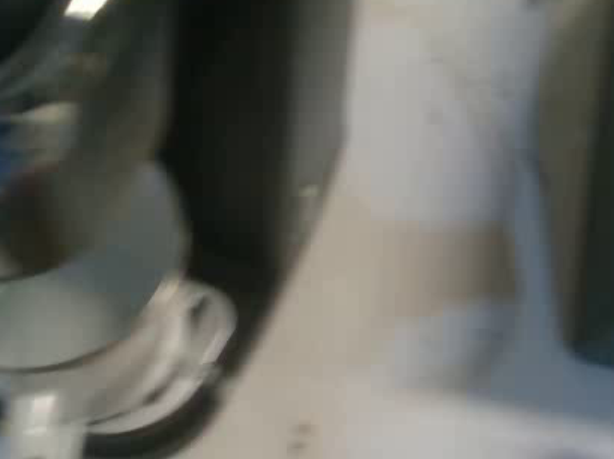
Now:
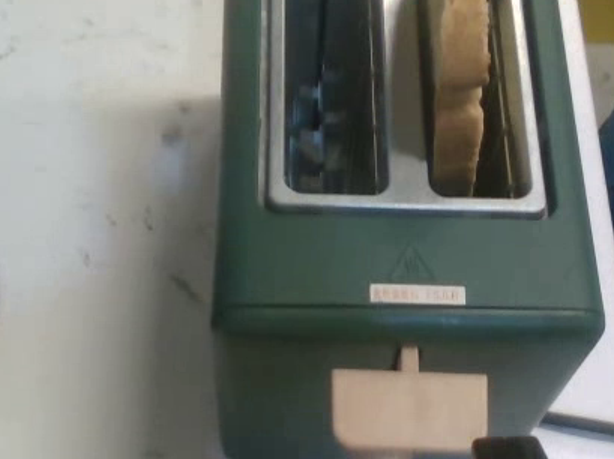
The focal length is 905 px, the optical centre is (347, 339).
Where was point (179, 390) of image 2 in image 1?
[519, 273]
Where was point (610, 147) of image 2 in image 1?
out of view
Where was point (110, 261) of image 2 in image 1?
[456, 122]
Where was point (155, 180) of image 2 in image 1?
[509, 43]
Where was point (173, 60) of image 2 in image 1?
out of view
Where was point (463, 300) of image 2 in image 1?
out of view
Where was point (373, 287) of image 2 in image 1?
out of view
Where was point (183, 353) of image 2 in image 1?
[526, 234]
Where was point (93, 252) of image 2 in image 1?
[440, 110]
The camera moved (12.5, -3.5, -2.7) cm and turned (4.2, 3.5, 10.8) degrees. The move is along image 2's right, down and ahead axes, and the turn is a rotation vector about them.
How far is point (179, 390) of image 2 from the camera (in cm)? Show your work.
Match in image 1: (519, 273)
Lens distortion: small
Corrected for the turn = (519, 273) rotated by (-4.2, -3.5, -10.8) degrees = (453, 314)
Shift in x = 453 - 179 = 274 px
Pixels from centre = 453 - 347 = 106 px
Depth = (focal length · move right - pixels from centre · move ahead) / shift = (905 · 12.5 - 106 · (-2.7)) / 274 = (11312.5 - (-286.2)) / 274 = 11598.7 / 274 = 42.3 cm
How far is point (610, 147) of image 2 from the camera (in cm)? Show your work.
Match in image 1: out of view, so can't triangulate
Depth ≈ 104.4 cm
